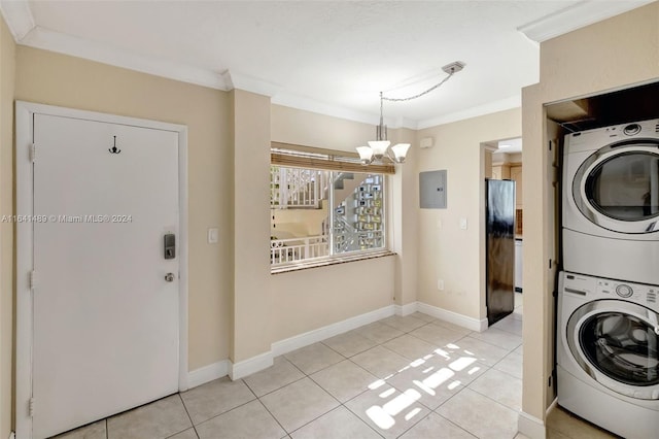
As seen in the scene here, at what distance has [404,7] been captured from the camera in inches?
64.8

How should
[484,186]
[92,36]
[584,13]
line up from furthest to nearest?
[484,186] → [92,36] → [584,13]

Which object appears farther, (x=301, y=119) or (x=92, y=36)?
(x=301, y=119)

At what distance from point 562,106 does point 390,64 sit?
1158mm

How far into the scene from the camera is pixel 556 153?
80.5 inches

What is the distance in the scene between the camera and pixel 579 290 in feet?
6.38

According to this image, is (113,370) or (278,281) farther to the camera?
(278,281)

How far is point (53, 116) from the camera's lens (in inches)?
74.3

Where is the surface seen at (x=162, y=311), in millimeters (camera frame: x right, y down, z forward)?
(-1253, 690, 2275)

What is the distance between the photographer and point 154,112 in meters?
2.23

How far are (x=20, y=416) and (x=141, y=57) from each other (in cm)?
239

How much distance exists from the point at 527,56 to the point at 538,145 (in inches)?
33.4

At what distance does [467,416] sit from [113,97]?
10.7ft

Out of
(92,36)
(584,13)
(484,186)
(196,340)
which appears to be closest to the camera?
(584,13)

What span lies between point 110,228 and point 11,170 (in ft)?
1.90

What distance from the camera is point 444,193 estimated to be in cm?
371

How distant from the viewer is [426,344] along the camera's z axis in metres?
3.14

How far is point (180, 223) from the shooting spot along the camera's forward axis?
234cm

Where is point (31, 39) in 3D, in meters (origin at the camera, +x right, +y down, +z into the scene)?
(-1.77, -1.07, 1.80)

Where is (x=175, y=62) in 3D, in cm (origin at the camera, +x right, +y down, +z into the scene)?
(-113, -116, 224)

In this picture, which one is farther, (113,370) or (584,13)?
(113,370)

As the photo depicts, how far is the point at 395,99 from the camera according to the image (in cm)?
306

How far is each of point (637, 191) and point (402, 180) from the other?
2.24m
